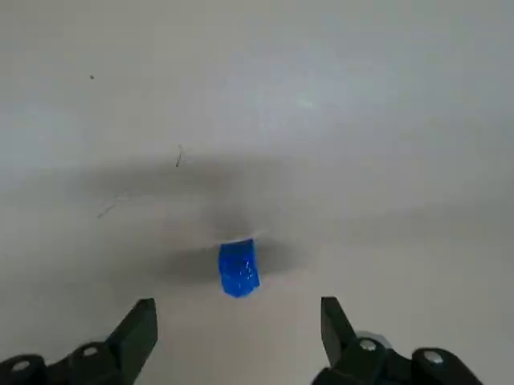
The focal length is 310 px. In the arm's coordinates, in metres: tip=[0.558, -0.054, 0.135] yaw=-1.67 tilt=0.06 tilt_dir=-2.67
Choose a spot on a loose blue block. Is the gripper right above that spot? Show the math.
Loose blue block: pixel (238, 268)
Where the gripper would land: (244, 228)
Offset right in the image ≈ -0.004 m
Offset up in the image ≈ -0.020 m
Image right, in the arm's axes = (cos(yaw), sin(yaw)) = (cos(-1.67), sin(-1.67)) = (-0.099, -0.995)
Image up, in the arm's axes = (-sin(yaw), cos(yaw)) = (0.995, -0.099)
Move = offset right * image right + offset up * image up = -0.004 * (-0.099, -0.995) + (-0.020) * (0.995, -0.099) = (-0.020, 0.006) m
Target = tip + move = (0.558, -0.054) + (-0.020, 0.006) = (0.538, -0.048) m
Distance to move = sqrt((-0.020)^2 + 0.006^2) = 0.021 m
Lined up (within 0.02 m)? 0.021 >= 0.02, so no
